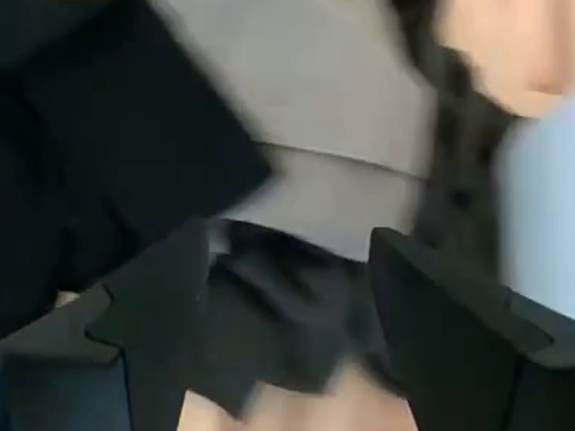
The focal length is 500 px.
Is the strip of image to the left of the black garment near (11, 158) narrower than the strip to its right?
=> yes
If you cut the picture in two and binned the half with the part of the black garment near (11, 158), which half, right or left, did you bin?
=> left
